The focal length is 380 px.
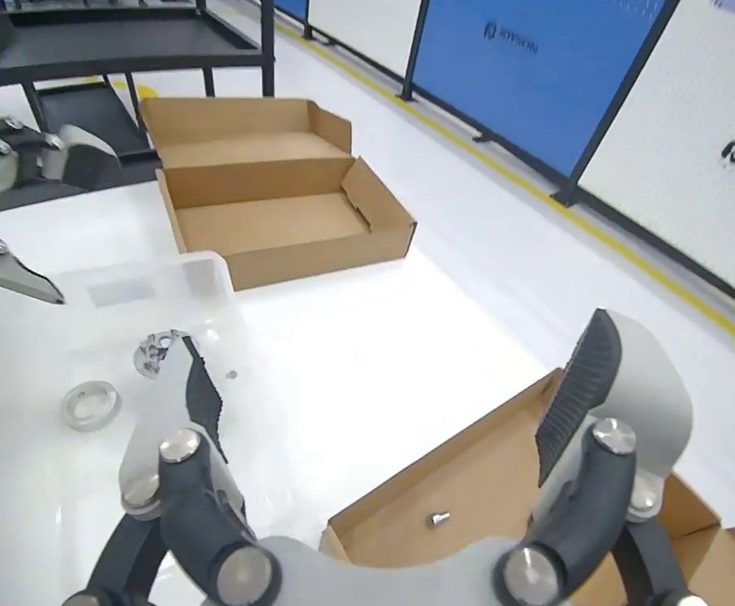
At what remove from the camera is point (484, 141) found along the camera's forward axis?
2.135 metres

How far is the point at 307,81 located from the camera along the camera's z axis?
7.717ft

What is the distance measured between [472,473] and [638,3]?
1.854 m

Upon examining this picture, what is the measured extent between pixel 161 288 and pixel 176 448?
404mm

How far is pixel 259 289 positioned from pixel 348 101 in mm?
2073

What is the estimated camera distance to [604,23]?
1383 mm

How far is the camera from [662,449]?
0.243 feet

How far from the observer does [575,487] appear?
0.068 metres

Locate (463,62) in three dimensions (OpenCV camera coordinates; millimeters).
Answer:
(507, -1275, 1941)

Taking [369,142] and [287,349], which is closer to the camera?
[287,349]

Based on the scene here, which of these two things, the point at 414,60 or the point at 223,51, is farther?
the point at 414,60

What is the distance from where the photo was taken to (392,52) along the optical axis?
2253 mm

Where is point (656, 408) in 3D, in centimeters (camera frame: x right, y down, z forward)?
(6.1, 2.3, 7.4)

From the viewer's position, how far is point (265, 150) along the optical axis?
0.744 m

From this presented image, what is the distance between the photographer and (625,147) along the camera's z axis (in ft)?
4.905

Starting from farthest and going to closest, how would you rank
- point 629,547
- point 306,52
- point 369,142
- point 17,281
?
1. point 306,52
2. point 369,142
3. point 17,281
4. point 629,547

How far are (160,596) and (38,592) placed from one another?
3.41 inches

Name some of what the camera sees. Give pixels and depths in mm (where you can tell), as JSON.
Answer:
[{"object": "pale ring", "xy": [93, 406]}, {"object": "open cardboard box", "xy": [283, 197], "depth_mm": 676}, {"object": "black rack", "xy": [106, 37], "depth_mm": 675}, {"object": "small screw", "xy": [439, 517], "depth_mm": 341}]
